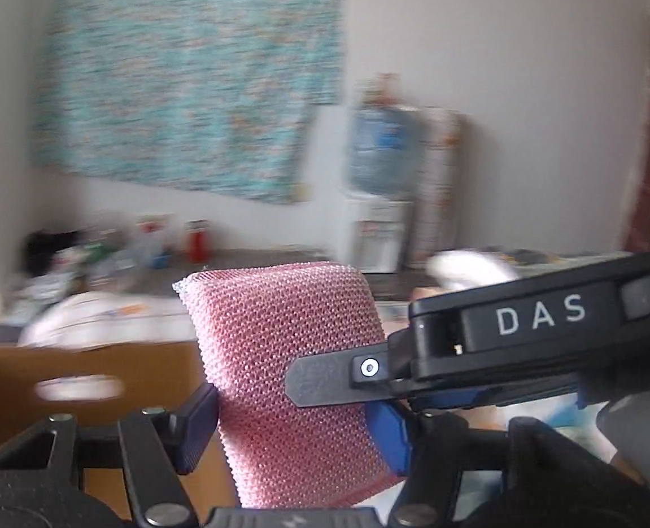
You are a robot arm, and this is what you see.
How far back from point (188,331) is point (280,121) along the optical axis?
Answer:
The difference in camera distance, point (280,121) minus point (188,331), is 1.1 meters.
Figure out whether point (501,333) or point (35,24) is nearer the camera.
Answer:
Of the two, point (35,24) and point (501,333), the one nearest the camera is point (501,333).
How far does point (501,333) sit from point (280,121)?
Answer:
The segment joining point (280,121) and point (501,333) has a length of 1.7 meters.
Nearer to camera: point (200,37), or point (92,395)?
Answer:
In this photo, of point (200,37) and point (92,395), the one closer to the camera is point (92,395).
In three-dimensional space, how far apart are point (200,37) and point (16,243)?
Answer:
Straight-line distance, point (200,37) to point (16,243): 1.1 meters.
Estimate the camera's range to point (16,243).
Answer:
From the viewpoint of this photo, point (16,243) is 1.3 meters away.
